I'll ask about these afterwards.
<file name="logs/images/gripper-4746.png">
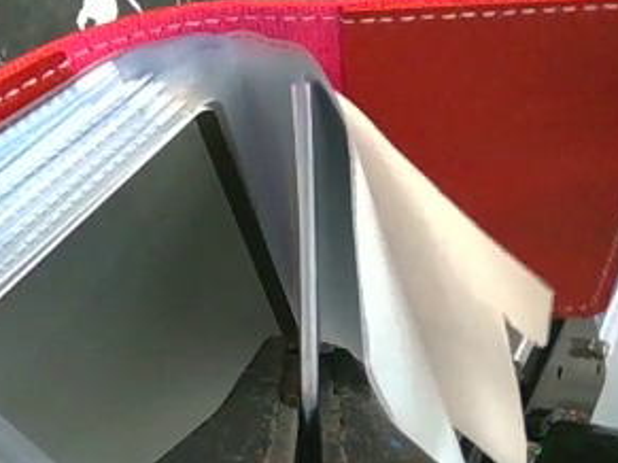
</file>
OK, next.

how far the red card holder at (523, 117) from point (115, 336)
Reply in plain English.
Just about 7.3 cm.

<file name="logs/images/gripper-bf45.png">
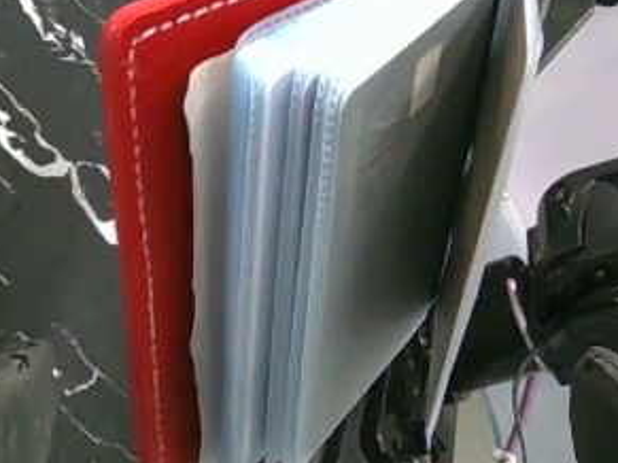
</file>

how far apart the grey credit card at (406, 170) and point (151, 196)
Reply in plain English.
It's about 5.0 cm.

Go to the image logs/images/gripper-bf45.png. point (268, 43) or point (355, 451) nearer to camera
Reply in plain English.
Looks like point (268, 43).

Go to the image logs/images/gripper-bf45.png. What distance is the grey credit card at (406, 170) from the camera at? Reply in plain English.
Maybe 15.8 cm.

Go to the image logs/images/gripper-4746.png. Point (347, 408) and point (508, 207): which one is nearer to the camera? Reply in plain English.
Going with point (347, 408).

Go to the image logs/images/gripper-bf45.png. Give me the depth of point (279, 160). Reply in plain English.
About 12.8 cm.

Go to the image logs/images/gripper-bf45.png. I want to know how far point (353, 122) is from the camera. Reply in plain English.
12.8 cm or so.

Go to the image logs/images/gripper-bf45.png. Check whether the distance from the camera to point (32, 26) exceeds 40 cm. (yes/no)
No

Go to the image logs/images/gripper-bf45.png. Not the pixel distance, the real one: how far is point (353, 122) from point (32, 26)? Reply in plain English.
About 20.9 cm, straight-line.

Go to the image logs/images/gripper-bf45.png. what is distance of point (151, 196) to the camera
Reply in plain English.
Roughly 12.7 cm.

